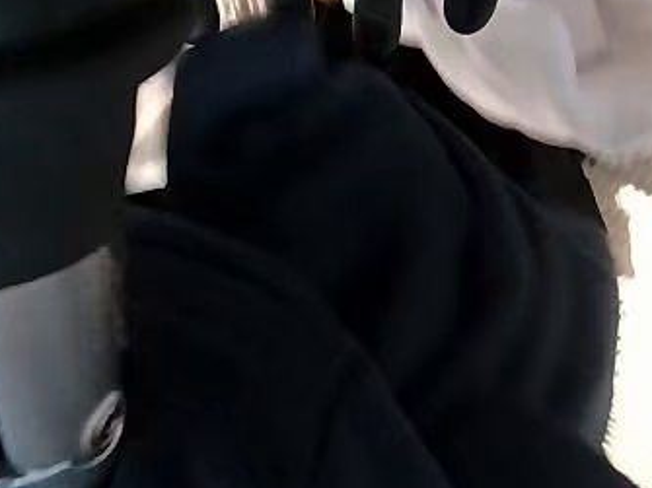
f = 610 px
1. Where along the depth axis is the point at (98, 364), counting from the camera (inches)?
Approximately 3.2in.
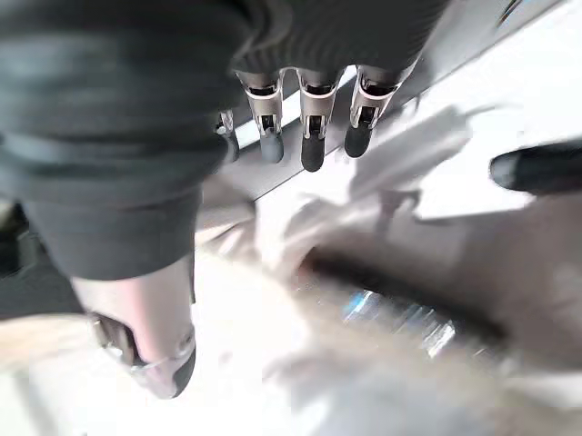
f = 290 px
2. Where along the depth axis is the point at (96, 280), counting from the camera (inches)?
Approximately 2.5in.
